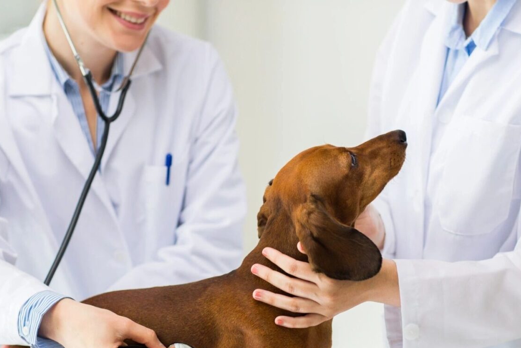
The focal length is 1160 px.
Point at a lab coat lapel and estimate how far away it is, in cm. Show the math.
Location: (422, 117)
Edge pixels: (411, 249), (433, 10)
Size in the image = √((433 - 411)² + (249 - 10)²) = 240 px
True size ≈ 33.4 cm
Depth = focal length · true size / size in the image = 1160 · 33.4 / 240 = 161.4 cm
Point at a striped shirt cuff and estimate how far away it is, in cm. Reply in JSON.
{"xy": [34, 320], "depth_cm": 140.2}
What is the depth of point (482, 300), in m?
1.415
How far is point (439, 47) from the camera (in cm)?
163.5
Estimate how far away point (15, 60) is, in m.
1.809
